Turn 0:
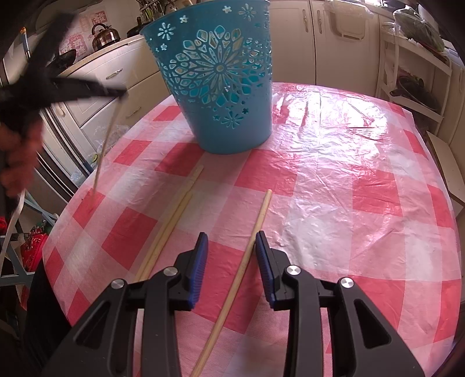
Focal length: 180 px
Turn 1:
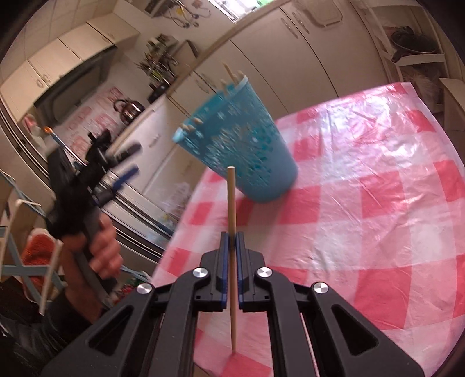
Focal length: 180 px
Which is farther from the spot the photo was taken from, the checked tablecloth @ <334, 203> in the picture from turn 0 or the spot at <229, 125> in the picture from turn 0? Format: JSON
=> {"answer": "spot at <229, 125> in the picture from turn 0"}
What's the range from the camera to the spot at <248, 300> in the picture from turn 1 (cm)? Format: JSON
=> {"answer_cm": 6.6}
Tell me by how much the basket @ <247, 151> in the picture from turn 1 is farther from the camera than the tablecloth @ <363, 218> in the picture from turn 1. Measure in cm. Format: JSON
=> {"answer_cm": 5.3}
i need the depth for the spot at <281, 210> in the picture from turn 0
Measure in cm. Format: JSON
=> {"answer_cm": 14.2}
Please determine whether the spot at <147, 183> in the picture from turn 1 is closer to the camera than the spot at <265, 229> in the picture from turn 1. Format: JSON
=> {"answer": false}
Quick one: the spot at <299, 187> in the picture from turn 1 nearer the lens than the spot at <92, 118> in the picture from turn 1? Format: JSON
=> {"answer": true}
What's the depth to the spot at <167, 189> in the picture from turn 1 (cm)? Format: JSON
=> {"answer_cm": 120.0}
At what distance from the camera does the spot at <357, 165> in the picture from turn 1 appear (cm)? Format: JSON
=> {"answer_cm": 19.1}
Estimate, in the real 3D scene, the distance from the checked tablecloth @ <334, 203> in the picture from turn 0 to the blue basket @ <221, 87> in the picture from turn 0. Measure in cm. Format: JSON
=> {"answer_cm": 13.7}
